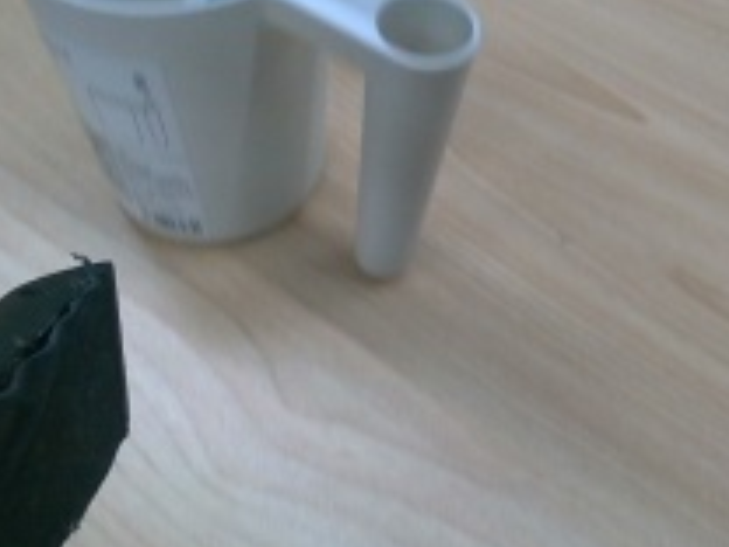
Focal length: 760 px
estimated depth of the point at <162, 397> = 21.2 centimetres
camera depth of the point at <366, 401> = 21.5 centimetres
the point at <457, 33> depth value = 15.6 centimetres
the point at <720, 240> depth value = 24.8 centimetres
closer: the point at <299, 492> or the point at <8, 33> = The point at <299, 492>
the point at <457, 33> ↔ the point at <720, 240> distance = 14.0 centimetres
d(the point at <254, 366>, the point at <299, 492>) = 3.8 centimetres
